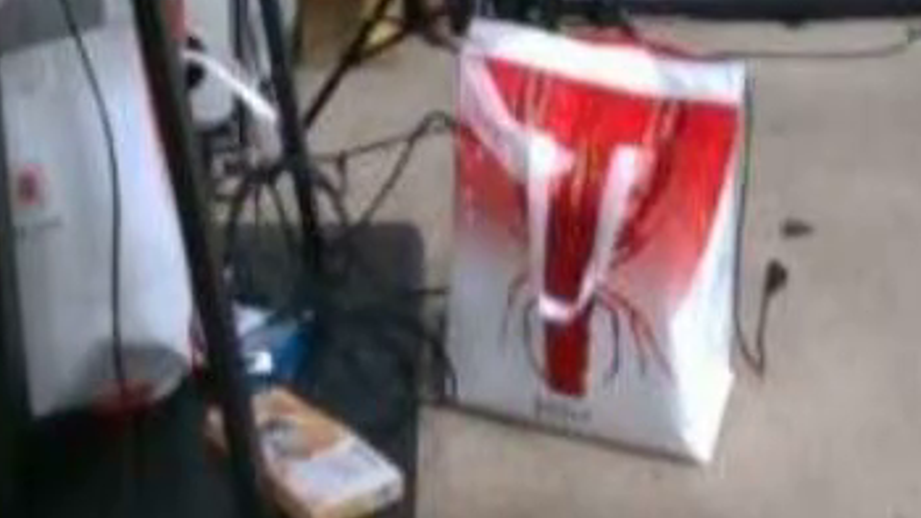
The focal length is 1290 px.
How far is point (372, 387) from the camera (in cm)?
123.8
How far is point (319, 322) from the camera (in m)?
1.34
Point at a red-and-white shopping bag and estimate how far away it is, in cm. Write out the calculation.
Position in the image: (596, 211)
Edges: (454, 234), (735, 248)
Apparent size = √((735 − 454)² + (248 − 234)²) = 281 px
Actual size ≈ 28.1 cm
Depth = focal length × actual size ÷ apparent size = 1290 × 28.1 ÷ 281 = 129.0 cm
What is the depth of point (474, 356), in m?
1.35
